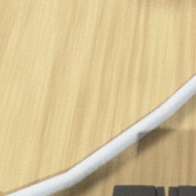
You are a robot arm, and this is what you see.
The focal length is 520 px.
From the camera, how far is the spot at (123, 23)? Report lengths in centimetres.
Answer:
About 15.4 centimetres.
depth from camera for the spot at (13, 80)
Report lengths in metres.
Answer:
I'd estimate 0.150 metres.
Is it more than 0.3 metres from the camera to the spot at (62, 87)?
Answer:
Nope
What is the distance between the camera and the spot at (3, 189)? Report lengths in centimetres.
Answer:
13.5 centimetres or so.
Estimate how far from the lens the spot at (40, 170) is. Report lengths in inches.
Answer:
It's roughly 5.3 inches from the lens.
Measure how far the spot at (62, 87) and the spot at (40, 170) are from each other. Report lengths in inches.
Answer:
roughly 1.0 inches
